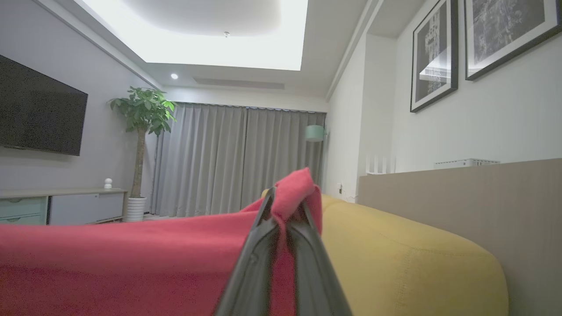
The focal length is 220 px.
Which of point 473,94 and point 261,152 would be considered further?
point 261,152

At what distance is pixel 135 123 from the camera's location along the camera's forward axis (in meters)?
2.96

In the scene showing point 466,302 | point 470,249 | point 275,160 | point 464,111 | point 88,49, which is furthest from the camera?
point 275,160

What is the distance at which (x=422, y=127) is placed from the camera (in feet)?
4.57

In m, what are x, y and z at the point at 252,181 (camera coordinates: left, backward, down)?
(0.487, -3.709, 0.110)

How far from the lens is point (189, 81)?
141.79 inches

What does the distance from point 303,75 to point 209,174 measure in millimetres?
2208

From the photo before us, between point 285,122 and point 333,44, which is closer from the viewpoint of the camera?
point 333,44

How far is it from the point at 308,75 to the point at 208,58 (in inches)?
55.61

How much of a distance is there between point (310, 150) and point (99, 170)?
3.00 metres

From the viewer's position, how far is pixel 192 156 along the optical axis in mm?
3765

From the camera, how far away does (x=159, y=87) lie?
370.2 cm

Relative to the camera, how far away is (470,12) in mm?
988

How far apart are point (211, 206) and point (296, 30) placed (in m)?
2.86

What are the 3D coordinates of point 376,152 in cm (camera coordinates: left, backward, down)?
(-78.8, -179.1, -19.5)

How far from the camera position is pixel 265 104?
12.262ft

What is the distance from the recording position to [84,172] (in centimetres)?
245.6

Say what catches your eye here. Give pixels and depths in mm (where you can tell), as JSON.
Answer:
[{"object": "garment", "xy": [293, 188]}, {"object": "cabinet", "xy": [57, 206], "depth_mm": 1837}, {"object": "beige wall panel", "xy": [460, 197], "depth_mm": 715}, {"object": "yellow cushion", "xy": [417, 254], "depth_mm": 527}, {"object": "potted plant", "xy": [140, 118], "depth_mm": 2923}]
